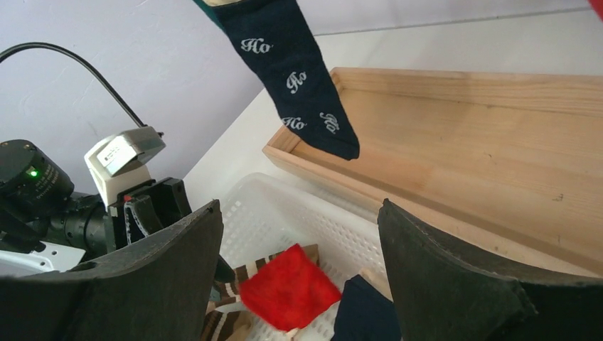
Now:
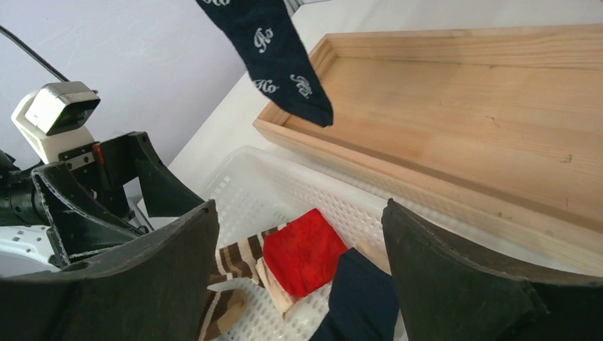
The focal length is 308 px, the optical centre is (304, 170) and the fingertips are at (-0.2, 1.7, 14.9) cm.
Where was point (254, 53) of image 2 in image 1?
[285, 94]
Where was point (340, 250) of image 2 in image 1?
[346, 277]
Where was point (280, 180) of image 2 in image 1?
[288, 206]
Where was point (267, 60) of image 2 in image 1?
[297, 100]
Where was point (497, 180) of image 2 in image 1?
[494, 214]
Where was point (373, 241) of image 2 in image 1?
[377, 269]
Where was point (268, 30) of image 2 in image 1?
[302, 74]
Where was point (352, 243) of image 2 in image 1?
[357, 270]
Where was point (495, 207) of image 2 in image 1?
[492, 241]
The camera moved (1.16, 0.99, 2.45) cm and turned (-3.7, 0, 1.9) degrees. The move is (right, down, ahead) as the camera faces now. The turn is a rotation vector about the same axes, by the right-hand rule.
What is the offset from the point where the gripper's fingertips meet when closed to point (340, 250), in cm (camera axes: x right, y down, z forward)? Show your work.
Same point in image 1: (346, 277)
Lens distortion: small
With the camera's turn undone = (346, 277) rotated by (3.7, 0, -1.9) degrees = (348, 254)
Parallax in x = 348 − 340 = 8 px, too small to triangulate
Estimated depth ≈ 35.1 cm
Right of the camera = (x − centre x) × depth ÷ focal length = (340 − 304) × 35.1 ÷ 308 = 4.1 cm
Down from the camera = (y − centre y) × depth ÷ focal length = (250 − 170) × 35.1 ÷ 308 = 9.1 cm
Offset = (right, down, depth) − fingertips = (4.1, 9.1, 35.1) − (-0.2, 1.7, 14.9) = (4.3, 7.4, 20.2) cm
Between the fingers? no
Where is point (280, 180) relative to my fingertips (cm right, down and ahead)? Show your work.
Same point in image 1: (288, 206)
Lens distortion: small
With the camera's turn undone = (288, 206) rotated by (3.7, 0, -1.9) degrees = (289, 186)
Parallax in x = 289 − 280 = 9 px, too small to triangulate
Estimated depth ≈ 40.0 cm
Right of the camera = (x − centre x) × depth ÷ focal length = (280 − 304) × 40.0 ÷ 308 = -3.1 cm
Down from the camera = (y − centre y) × depth ÷ focal length = (180 − 170) × 40.0 ÷ 308 = 1.3 cm
Offset = (right, down, depth) − fingertips = (-3.1, 1.3, 40.0) − (-0.2, 1.7, 14.9) = (-2.9, -0.4, 25.1) cm
Between the fingers? no
